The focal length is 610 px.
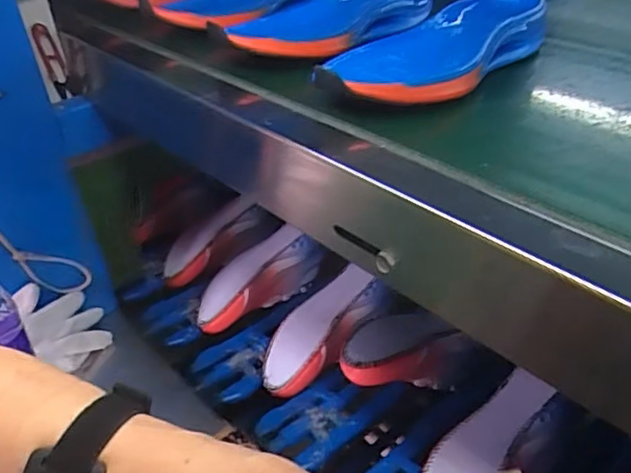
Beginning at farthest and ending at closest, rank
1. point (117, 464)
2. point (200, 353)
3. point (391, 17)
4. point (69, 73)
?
point (200, 353) > point (69, 73) > point (391, 17) > point (117, 464)

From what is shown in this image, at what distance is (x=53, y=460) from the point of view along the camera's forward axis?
28.2cm

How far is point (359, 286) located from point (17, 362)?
53.6 cm

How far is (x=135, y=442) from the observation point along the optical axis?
28.8 centimetres

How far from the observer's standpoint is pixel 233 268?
2.983ft

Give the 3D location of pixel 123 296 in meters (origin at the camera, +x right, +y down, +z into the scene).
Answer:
(-0.302, 0.094, 0.961)

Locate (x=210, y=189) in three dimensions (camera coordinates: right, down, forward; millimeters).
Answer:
(-180, -80, 1042)

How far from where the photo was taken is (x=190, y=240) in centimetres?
98.4

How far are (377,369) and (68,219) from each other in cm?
47.0

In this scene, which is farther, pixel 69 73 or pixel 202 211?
pixel 202 211

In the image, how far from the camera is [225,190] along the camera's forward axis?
1016 millimetres

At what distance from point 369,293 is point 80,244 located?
0.413 metres

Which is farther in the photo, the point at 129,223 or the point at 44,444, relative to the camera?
the point at 129,223

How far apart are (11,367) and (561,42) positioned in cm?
53.3

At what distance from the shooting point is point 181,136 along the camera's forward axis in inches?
23.34

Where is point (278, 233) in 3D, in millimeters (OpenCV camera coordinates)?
(-56, -4, 919)

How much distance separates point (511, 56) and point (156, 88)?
0.329 m

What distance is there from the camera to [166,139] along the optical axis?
0.620 m

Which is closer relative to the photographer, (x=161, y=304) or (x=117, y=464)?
(x=117, y=464)

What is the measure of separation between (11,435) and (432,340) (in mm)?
507

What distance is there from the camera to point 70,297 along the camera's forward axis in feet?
2.664

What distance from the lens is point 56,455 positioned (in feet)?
0.934

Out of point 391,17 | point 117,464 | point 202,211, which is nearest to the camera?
point 117,464
